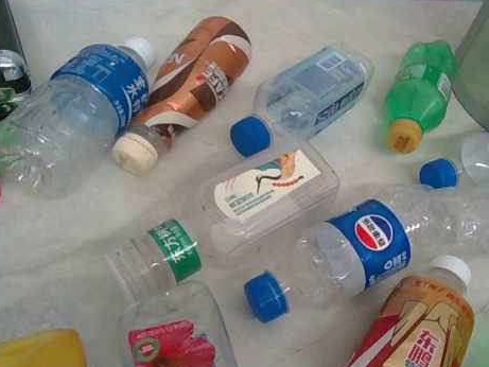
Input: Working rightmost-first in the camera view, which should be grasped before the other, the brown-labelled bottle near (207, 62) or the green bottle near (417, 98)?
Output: The green bottle.
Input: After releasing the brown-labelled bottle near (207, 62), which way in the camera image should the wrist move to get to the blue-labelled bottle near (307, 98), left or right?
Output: Right.
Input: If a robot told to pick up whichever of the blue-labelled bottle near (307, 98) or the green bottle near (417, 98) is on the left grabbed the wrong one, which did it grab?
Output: The green bottle.
